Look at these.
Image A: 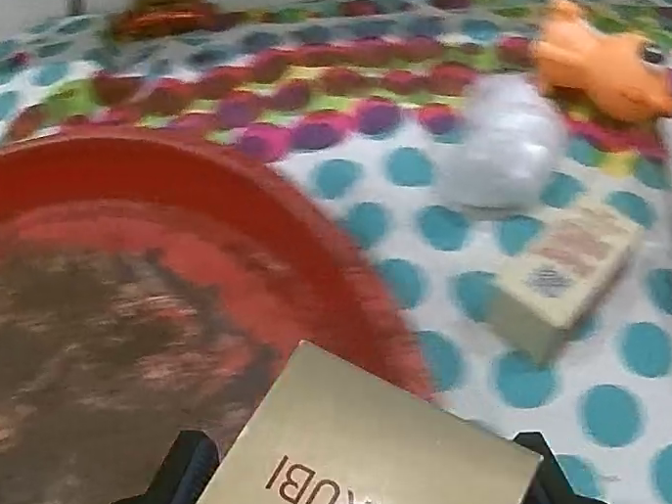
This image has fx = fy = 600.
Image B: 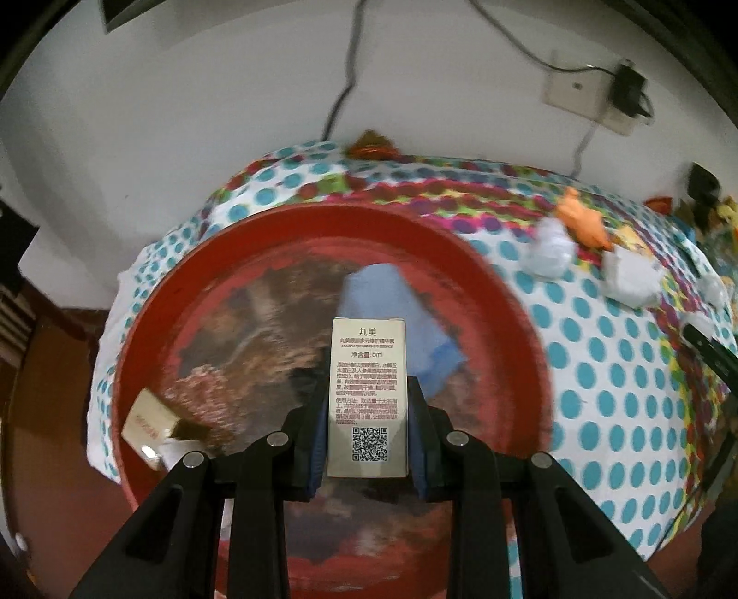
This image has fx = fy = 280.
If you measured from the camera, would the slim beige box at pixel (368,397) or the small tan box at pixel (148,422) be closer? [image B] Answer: The slim beige box is in front.
